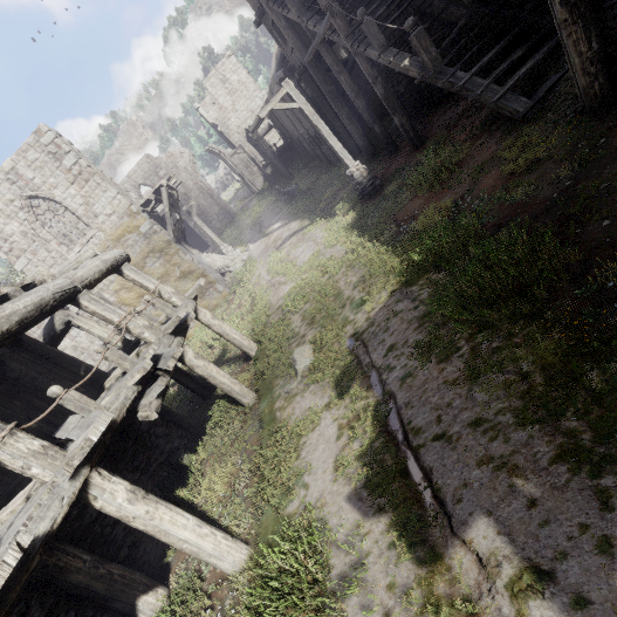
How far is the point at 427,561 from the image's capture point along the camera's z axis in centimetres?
327

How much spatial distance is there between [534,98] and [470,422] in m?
8.20

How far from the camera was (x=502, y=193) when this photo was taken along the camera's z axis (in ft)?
23.5

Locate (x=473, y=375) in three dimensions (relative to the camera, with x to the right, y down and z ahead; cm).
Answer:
(194, 80, 439)

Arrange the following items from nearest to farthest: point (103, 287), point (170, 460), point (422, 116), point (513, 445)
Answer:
point (513, 445)
point (170, 460)
point (422, 116)
point (103, 287)

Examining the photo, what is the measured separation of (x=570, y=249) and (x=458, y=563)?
4166 mm

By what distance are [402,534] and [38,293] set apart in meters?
7.31

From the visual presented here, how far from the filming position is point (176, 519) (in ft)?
16.3

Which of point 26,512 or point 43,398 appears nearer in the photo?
point 26,512

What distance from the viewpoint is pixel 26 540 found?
3.31 meters

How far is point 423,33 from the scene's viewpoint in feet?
32.5

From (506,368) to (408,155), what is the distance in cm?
1230

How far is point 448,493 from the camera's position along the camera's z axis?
362cm

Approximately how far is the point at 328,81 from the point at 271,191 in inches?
803

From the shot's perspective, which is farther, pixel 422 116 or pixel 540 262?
pixel 422 116

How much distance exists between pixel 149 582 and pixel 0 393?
6349 millimetres

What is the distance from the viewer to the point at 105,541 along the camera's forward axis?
6470 millimetres

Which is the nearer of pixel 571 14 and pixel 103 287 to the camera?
pixel 571 14

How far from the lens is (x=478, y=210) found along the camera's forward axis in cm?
773

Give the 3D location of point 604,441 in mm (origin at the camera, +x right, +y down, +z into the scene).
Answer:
(2366, 1073, 2956)

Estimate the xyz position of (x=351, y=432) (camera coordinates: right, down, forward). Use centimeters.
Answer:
(63, 182, 536)

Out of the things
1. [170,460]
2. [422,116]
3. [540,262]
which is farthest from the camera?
[422,116]

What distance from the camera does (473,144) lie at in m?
10.3
